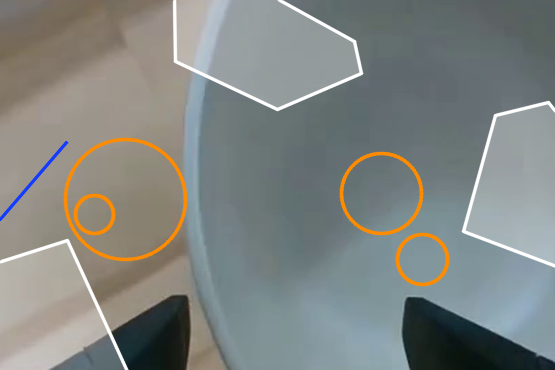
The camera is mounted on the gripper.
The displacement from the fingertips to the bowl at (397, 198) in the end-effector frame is 3.9cm to the right, 1.5cm up and 6.3cm forward.
